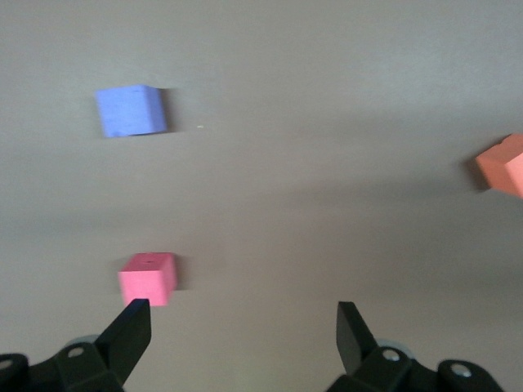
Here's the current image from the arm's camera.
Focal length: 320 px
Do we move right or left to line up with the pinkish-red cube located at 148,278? Left.
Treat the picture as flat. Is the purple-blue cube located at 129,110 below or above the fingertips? Above.
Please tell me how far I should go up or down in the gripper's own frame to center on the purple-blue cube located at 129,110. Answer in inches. Up: 6.0 inches.
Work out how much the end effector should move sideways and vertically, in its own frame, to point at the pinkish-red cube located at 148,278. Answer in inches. Left: 6.2 inches / down: 3.1 inches.
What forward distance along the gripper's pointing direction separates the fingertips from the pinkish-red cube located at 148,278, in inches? 11.4 inches.
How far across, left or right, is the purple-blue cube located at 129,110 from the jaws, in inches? Left: 6.3 inches.
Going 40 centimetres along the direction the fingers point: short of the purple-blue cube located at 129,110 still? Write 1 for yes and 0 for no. 0
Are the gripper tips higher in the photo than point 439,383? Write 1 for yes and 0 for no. 1.
